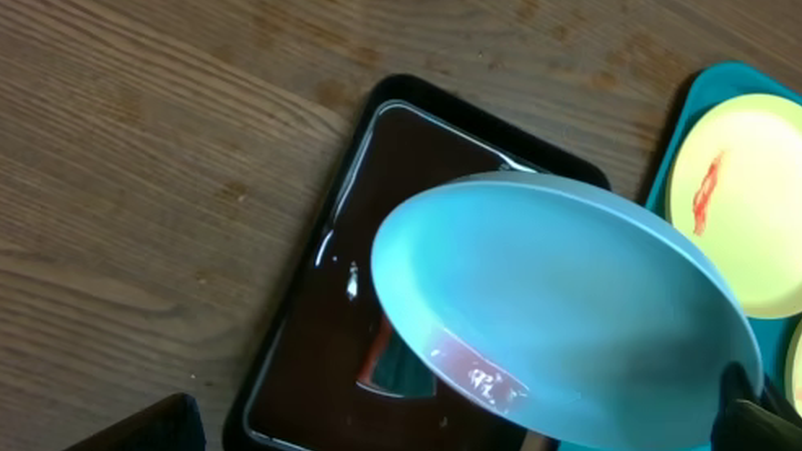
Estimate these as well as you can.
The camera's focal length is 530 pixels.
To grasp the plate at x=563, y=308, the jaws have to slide right.
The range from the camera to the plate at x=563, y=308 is 10 in.
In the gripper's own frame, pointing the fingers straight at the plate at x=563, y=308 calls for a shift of 2 in right and 3 in down.
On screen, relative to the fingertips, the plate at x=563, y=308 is higher.
